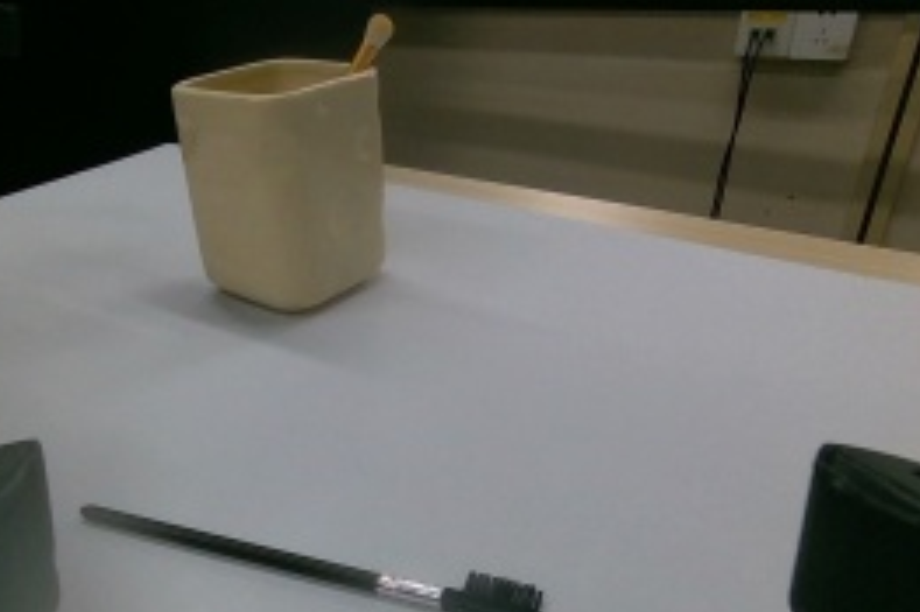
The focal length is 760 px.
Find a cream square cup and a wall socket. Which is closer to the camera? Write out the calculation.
Cream square cup: pixel (281, 180), depth ≈ 35.0 cm
Wall socket: pixel (813, 36), depth ≈ 118.5 cm
Depths: 35.0 < 118.5
Closer to the camera: cream square cup
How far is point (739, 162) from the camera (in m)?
1.34
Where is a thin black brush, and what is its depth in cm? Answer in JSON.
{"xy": [323, 568], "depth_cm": 23.9}
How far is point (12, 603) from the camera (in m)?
0.08
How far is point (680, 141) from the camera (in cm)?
138.5
